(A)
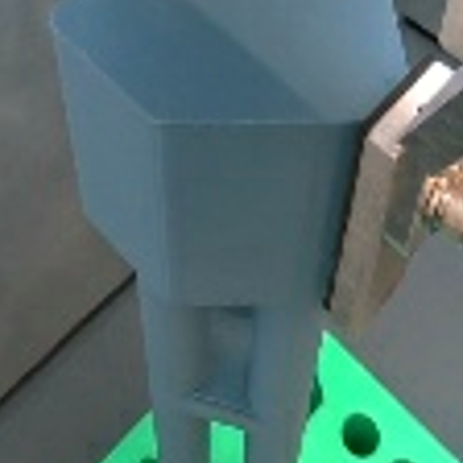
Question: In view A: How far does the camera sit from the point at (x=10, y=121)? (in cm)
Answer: 42.1

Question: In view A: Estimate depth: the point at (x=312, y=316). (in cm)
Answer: 15.8

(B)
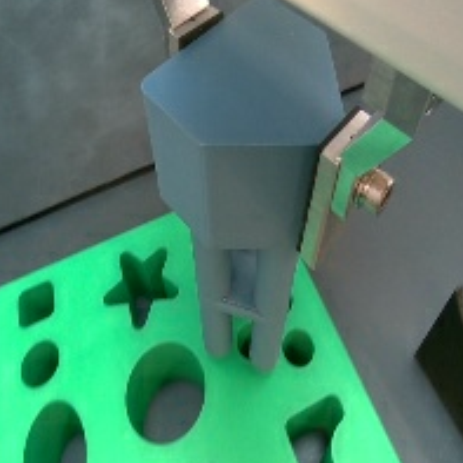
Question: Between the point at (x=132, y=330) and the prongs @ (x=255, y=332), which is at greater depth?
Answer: point at (x=132, y=330)

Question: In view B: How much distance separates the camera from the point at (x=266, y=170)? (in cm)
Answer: 12.5

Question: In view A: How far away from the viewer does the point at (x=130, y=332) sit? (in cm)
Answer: 45.6

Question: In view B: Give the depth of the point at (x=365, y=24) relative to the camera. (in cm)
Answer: 7.0

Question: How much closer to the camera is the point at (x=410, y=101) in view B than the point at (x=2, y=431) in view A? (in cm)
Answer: 31.9

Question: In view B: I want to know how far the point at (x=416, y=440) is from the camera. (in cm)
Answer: 26.0

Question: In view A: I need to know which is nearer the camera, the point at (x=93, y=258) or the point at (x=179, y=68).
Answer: point at (x=179, y=68)

